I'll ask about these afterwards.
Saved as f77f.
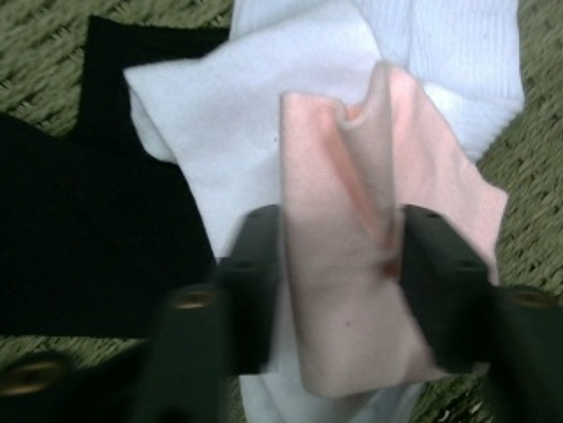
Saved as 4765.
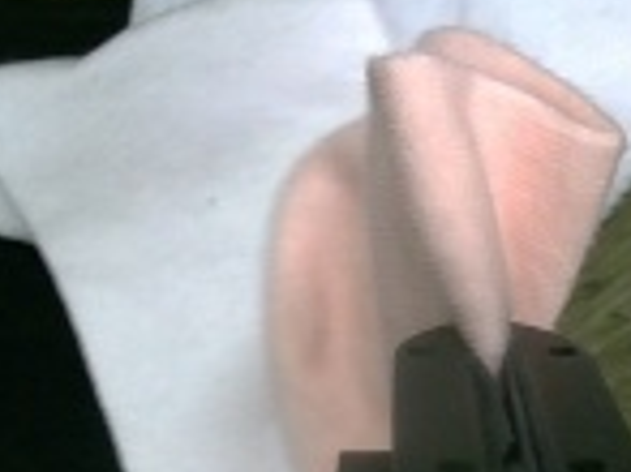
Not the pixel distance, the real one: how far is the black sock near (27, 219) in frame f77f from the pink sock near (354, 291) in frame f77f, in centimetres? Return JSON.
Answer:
{"estimate_cm": 11.8}
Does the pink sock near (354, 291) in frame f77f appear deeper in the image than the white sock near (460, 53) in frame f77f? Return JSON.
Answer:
{"estimate": false}
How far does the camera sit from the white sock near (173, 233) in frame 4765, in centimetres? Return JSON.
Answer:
{"estimate_cm": 18.6}
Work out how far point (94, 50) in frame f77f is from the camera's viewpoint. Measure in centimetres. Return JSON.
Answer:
{"estimate_cm": 14.5}
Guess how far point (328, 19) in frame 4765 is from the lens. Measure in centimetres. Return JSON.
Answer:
{"estimate_cm": 18.9}
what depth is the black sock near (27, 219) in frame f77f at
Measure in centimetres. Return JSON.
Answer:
{"estimate_cm": 13.8}
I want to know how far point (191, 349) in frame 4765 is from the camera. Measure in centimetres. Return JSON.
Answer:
{"estimate_cm": 18.0}
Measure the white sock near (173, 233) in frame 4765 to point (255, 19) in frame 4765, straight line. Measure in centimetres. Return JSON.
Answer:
{"estimate_cm": 4.5}
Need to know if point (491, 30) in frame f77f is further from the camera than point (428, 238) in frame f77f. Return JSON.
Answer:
{"estimate": true}
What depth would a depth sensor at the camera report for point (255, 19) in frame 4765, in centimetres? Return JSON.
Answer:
{"estimate_cm": 19.0}
